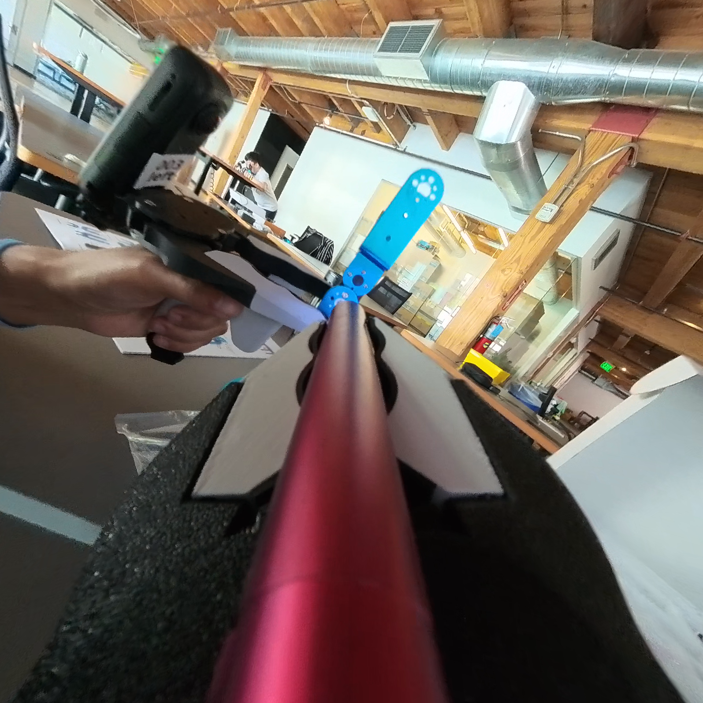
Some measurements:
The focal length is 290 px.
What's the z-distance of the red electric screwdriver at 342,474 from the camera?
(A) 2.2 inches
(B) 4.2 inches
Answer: A
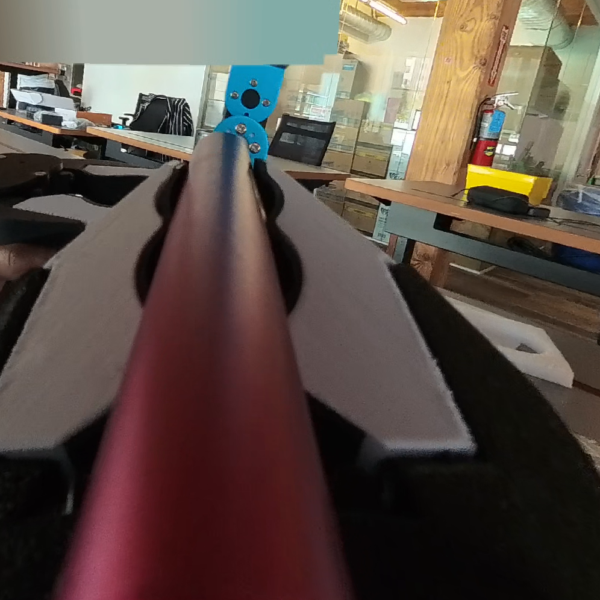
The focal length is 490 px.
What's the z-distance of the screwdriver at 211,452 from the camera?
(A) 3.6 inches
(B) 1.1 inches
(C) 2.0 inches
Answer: C
